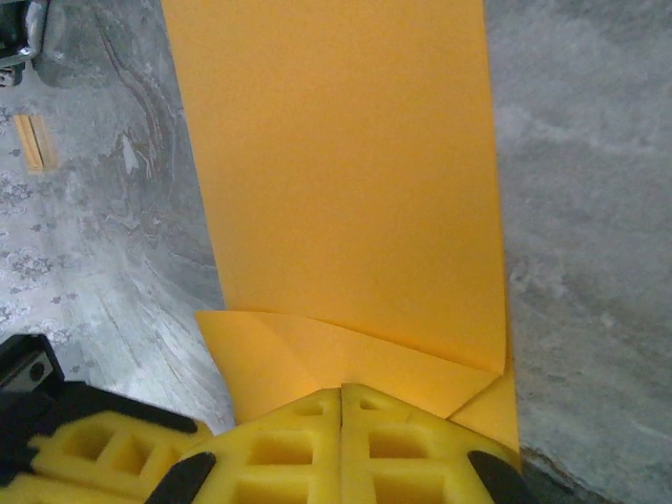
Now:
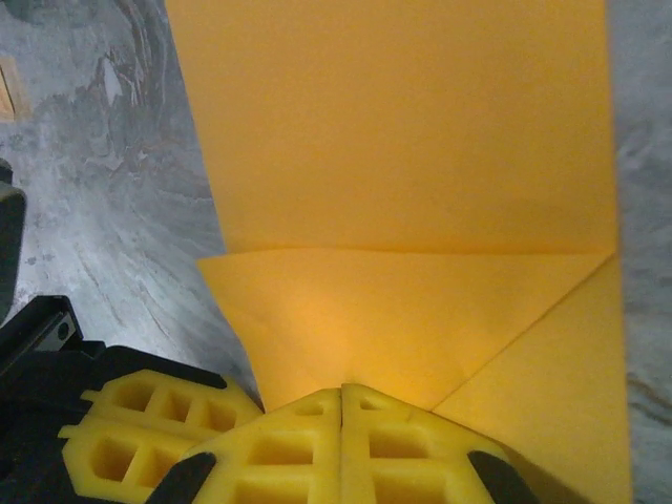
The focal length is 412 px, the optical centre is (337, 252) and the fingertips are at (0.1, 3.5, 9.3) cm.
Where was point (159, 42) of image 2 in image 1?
[168, 131]
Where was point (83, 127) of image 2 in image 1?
[105, 188]
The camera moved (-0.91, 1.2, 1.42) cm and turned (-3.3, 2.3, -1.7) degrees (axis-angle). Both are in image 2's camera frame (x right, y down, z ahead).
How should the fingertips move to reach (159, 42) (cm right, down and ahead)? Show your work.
Match in image 1: (168, 131)
Lens distortion: small
Without the rotation = (168, 131) rotated by (3.3, -2.3, 1.7) degrees = (149, 97)
Parallax in y = 97 − 42 = 55 px
Pixels from centre = 97 − 252 = -155 px
Depth = (focal length × move down − pixels from centre × move ahead) / parallax = (412 × 1.2 − (-155) × 1.42) / 55 = (494.4 − (-220.1)) / 55 = 714.5 / 55 = 13.0 cm
Right of the camera = (x − centre x) × depth / focal length = (159 − 337) × 13.0 / 412 = -5.6 cm
Down from the camera = (y − centre y) × depth / focal length = (42 − 252) × 13.0 / 412 = -6.6 cm
From the fingertips = (right, down, depth) − fingertips = (-5.6, -6.6, 13.0) − (0.1, 3.5, 9.3) = (-5.7, -10.1, 3.7) cm
If I closed now, would that point be between the fingertips? no
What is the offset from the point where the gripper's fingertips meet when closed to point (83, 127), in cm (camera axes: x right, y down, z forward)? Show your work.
Match in image 1: (105, 188)
Lens distortion: small
Without the rotation = (105, 188) rotated by (3.3, -2.3, 1.7) degrees = (82, 154)
Parallax in y = 154 − 127 = 27 px
Pixels from centre = 154 − 252 = -98 px
Depth = (focal length × move down − pixels from centre × move ahead) / parallax = (412 × 1.2 − (-98) × 1.42) / 27 = (494.4 − (-139.16)) / 27 = 633.56 / 27 = 23.5 cm
Right of the camera ≈ -14.7 cm
Down from the camera ≈ -7.2 cm
From the fingertips = (right, down, depth) − fingertips = (-14.7, -7.2, 23.5) − (0.1, 3.5, 9.3) = (-14.8, -10.7, 14.2) cm
If I closed now, would that point be between the fingertips? no
